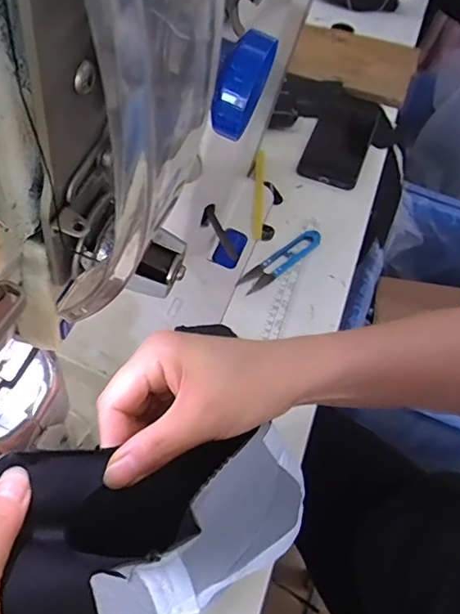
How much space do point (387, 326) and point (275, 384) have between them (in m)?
0.111

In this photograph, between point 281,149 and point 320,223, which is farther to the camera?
point 281,149

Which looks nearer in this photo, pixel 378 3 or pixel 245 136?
pixel 245 136

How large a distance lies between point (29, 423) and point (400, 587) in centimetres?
37.9

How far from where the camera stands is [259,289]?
0.518 metres

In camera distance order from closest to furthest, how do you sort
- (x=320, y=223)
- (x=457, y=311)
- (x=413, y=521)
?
(x=457, y=311) < (x=413, y=521) < (x=320, y=223)

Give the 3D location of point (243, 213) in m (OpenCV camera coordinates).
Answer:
(0.015, -0.107, 0.552)

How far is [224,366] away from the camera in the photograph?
258 millimetres

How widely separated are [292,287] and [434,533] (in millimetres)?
272

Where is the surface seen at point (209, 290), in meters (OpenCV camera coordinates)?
(-0.022, -0.017, 0.504)

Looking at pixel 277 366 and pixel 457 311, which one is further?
pixel 457 311

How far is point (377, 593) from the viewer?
45.4 centimetres

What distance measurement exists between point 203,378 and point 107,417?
0.177ft

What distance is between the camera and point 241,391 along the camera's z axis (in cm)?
25.8

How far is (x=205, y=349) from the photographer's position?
26.1 centimetres

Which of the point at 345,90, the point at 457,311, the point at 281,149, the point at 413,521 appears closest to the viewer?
the point at 457,311

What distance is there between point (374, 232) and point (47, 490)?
48.9 centimetres

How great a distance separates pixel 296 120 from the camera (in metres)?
0.656

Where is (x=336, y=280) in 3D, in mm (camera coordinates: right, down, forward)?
(118, -29, 531)

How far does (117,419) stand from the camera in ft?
0.840

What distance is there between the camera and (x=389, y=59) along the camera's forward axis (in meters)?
0.721

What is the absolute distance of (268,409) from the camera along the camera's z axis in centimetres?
26.7

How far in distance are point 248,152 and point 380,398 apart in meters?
0.387
